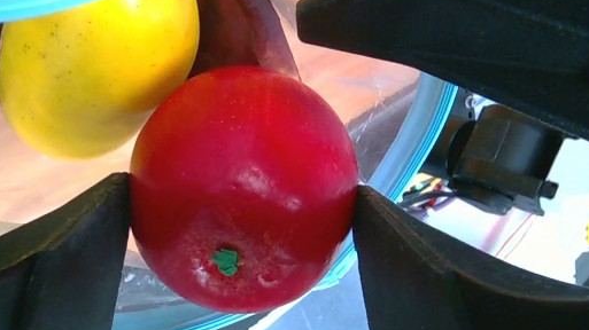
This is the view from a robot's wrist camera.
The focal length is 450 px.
If the red fruit seen at (243,165) is nudged a bit to the left in the camera view, does the horizontal gap between it and the yellow fruit seen at (85,71) shrink?
[A] no [B] yes
=> [B]
Asked which side of the red fruit seen at (243,165) the yellow fruit seen at (85,71) is on, which answer would be the truth, right or left?
[A] right [B] left
=> [B]
